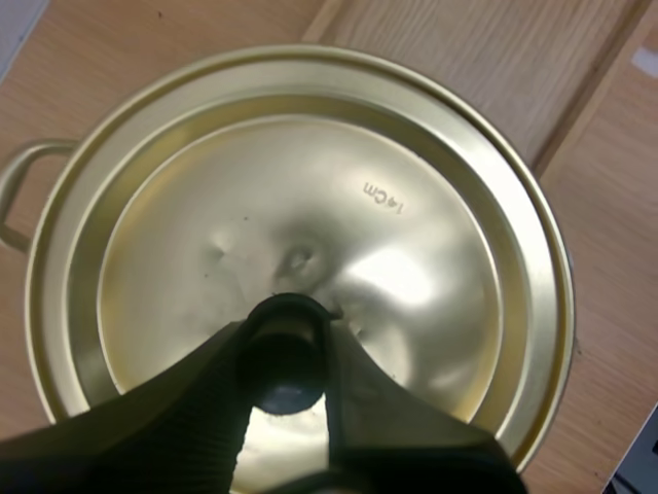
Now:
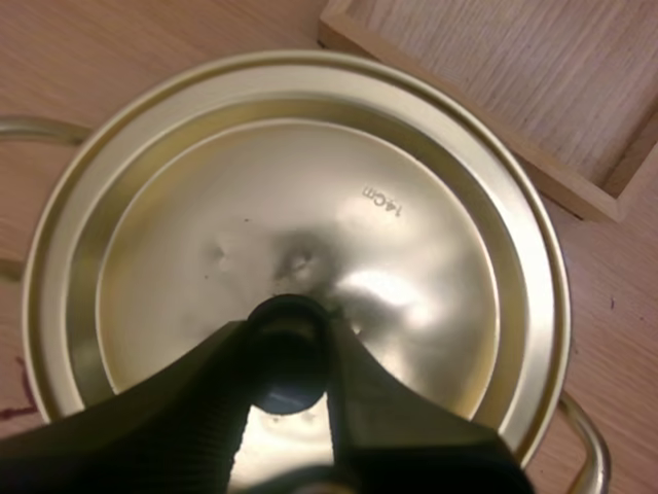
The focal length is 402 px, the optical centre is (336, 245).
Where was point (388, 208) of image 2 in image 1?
moved
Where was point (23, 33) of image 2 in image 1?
[73, 84]
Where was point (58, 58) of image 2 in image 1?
[95, 101]
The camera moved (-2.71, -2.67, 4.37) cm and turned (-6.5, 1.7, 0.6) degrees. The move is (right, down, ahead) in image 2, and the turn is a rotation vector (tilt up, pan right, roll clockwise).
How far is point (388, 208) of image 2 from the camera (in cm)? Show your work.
Same point in image 1: it moved, so can't triangulate
Depth by eye: about 13.3 cm
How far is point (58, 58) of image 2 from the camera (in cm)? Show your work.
Same point in image 1: (95, 101)
Lens distortion: small
Without the rotation = (95, 101) rotated by (6.5, -1.7, -0.6) degrees = (64, 47)
Disparity in y = 47 - 58 = -11 px
Pixels from centre = 47 - 245 = -198 px
Depth = (focal length * move down - pixels from centre * move ahead) / disparity = (402 * (-2.67) - (-198) * 4.37) / (-11) = (-1073.34 - (-865.26)) / (-11) = -208.08 / (-11) = 18.9 cm
